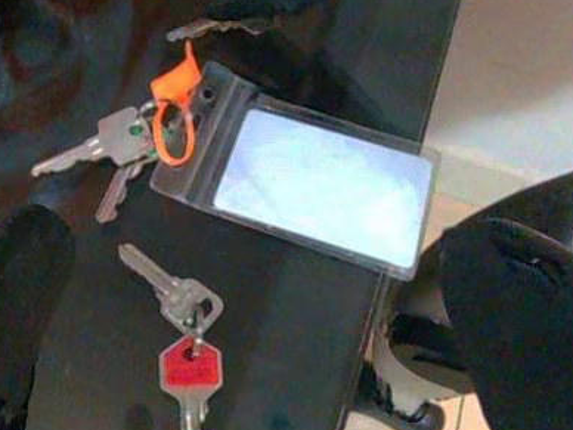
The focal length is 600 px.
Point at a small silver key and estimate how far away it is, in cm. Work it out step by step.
Location: (191, 306)
Edges: (120, 258), (213, 323)
Size in pixels = √((213 - 120)² + (323 - 258)²) = 113 px
Physical size ≈ 4.5 cm
Distance = focal length × physical size / size in pixels = 600 × 4.5 / 113 = 23.9 cm
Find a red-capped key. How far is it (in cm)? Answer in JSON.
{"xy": [191, 377], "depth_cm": 21.4}
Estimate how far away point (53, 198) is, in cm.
25.3
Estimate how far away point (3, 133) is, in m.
0.269
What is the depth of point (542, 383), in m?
0.073
